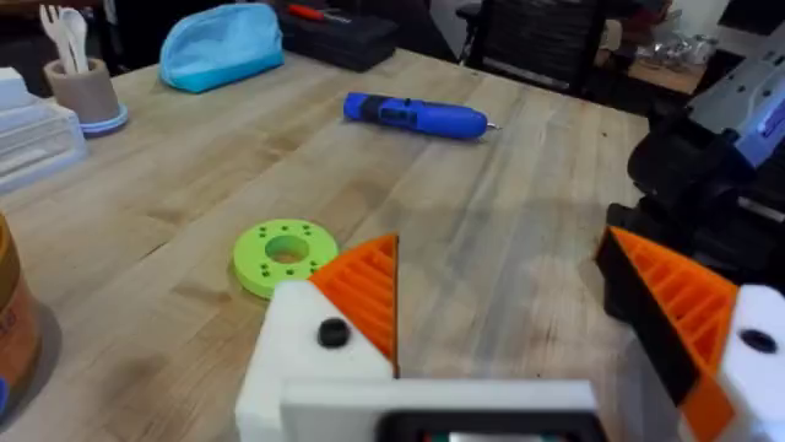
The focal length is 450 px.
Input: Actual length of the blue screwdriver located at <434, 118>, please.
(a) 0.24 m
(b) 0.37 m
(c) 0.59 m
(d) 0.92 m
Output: (a) 0.24 m
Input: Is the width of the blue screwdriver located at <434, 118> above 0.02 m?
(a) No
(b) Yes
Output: (b) Yes
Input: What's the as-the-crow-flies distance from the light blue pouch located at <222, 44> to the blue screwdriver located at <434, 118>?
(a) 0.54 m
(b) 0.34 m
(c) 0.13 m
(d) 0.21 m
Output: (b) 0.34 m
